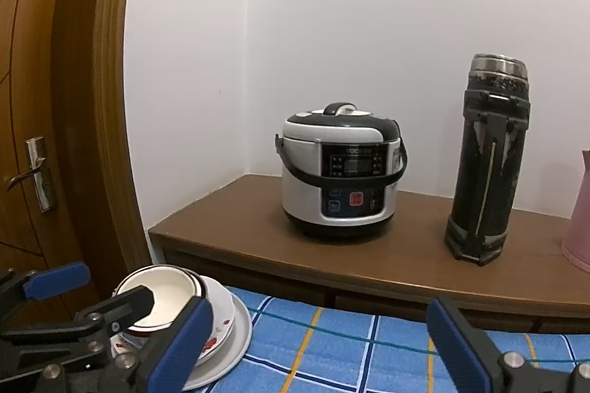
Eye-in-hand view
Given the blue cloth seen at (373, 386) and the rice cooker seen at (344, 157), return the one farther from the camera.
The rice cooker.
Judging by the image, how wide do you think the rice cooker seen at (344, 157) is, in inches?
8.5 inches.
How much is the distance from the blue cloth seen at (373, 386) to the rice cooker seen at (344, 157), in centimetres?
31.6 centimetres.
